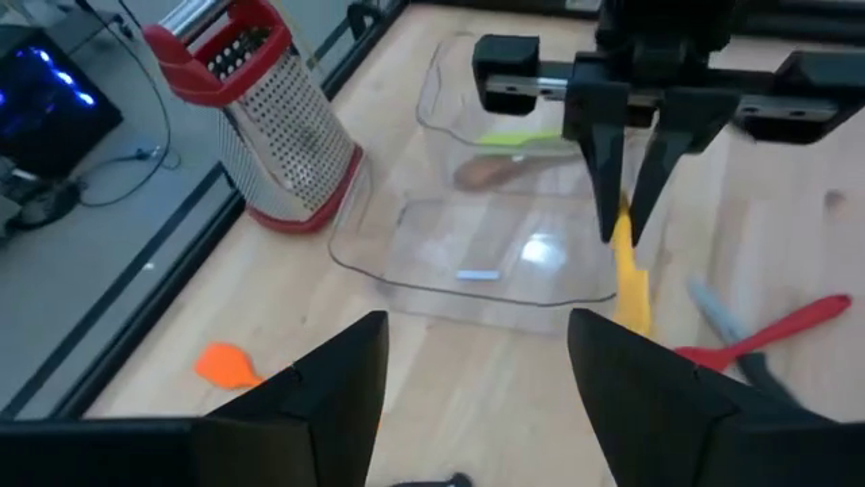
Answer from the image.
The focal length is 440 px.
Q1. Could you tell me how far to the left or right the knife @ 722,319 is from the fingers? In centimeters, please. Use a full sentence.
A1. The off-center distance of the knife @ 722,319 from the gripper centerline is 25.2 centimeters to the right.

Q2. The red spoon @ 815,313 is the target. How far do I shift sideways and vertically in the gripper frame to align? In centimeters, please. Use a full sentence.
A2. To center the red spoon @ 815,313 on the tool axis, the gripper moves 32.6 centimeters to the right and 13.0 centimeters down.

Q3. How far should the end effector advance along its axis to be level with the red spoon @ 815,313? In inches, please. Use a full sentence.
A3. The axial distance from the jaws to the red spoon @ 815,313 is 9.7 inches.

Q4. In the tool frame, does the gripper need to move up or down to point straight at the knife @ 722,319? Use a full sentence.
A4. For pointing at the knife @ 722,319, the required vertical shift in gripper coordinates is down.

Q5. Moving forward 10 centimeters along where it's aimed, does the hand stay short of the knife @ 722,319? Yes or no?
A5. Yes

